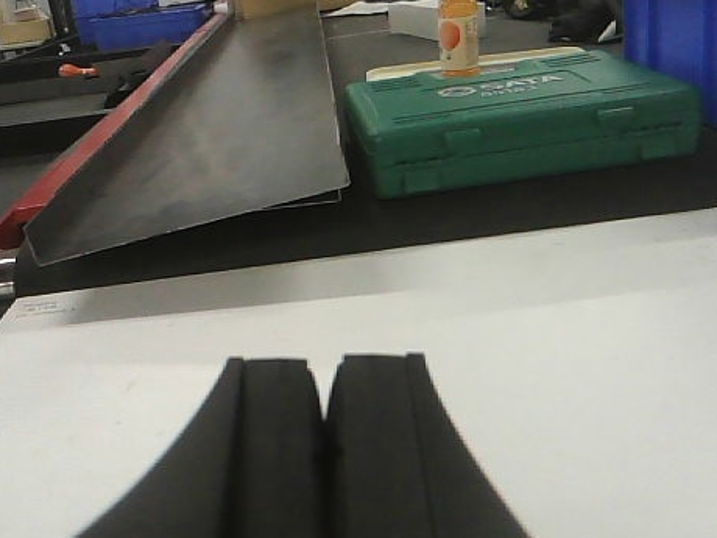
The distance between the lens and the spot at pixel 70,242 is 73 cm.
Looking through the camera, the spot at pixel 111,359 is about 63 cm away.
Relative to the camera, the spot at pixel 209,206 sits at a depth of 73 cm.
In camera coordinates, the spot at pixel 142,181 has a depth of 88 cm.
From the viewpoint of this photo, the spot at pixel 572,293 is 65 cm away.
